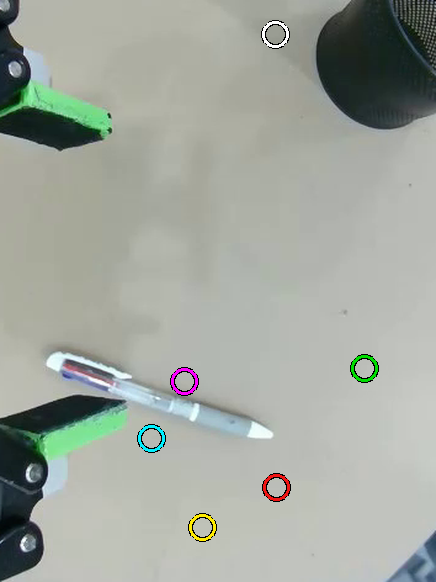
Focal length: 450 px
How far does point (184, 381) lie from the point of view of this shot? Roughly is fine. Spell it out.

Two hundred sixty-five millimetres.

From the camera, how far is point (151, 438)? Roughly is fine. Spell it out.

Two hundred seventy millimetres.

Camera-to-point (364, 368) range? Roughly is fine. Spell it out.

Two hundred seventy-five millimetres.

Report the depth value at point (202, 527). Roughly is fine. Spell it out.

Two hundred eighty-nine millimetres.

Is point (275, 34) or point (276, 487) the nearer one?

Point (275, 34).

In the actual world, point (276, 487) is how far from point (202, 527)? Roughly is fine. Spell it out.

Sixty millimetres.

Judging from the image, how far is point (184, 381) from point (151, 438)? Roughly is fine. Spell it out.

Forty-four millimetres.

